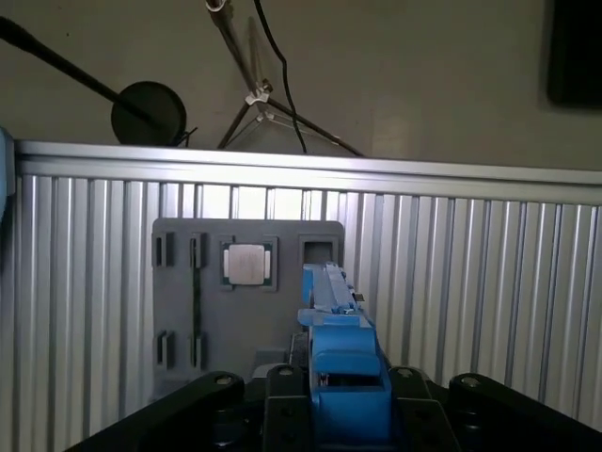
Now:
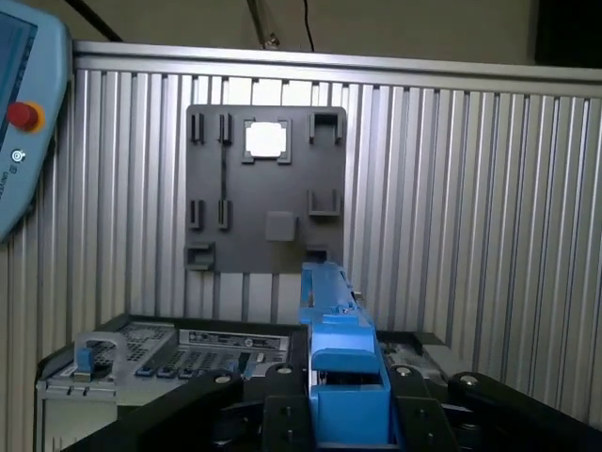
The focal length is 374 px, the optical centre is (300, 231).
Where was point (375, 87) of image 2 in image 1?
[378, 194]
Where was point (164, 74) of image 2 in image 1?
[126, 181]
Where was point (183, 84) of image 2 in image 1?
[149, 192]
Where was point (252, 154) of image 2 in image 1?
[231, 282]
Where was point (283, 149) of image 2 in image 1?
[267, 275]
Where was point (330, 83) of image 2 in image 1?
[324, 191]
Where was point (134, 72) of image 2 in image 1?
[90, 178]
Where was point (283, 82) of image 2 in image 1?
[268, 189]
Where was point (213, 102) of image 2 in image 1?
[184, 214]
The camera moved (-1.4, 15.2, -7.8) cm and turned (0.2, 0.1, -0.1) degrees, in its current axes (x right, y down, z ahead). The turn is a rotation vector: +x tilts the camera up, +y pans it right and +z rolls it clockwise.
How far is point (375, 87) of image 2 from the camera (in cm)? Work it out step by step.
In image 1: (378, 194)
Lens distortion: small
With the camera's turn undone = (378, 194) rotated by (-0.2, -0.1, 0.1) degrees = (377, 195)
Shift in y = 195 - 87 = 108 px
Pixels from centre = 195 - 231 = -36 px
Depth = (focal length * move down - pixels from centre * move ahead) / shift = (374 * 15.2 - (-36) * (-7.8)) / 108 = (5684.8 - 280.8) / 108 = 5404 / 108 = 50.0 cm
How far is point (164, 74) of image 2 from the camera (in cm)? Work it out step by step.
In image 1: (126, 181)
Lens distortion: small
With the camera's turn undone = (126, 181) rotated by (-0.2, -0.1, 0.1) degrees = (125, 182)
Shift in y = 182 - 74 = 108 px
Pixels from centre = 182 - 231 = -49 px
Depth = (focal length * move down - pixels from centre * move ahead) / shift = (374 * 15.2 - (-49) * (-7.8)) / 108 = (5684.8 - 382.2) / 108 = 5302.6 / 108 = 49.1 cm
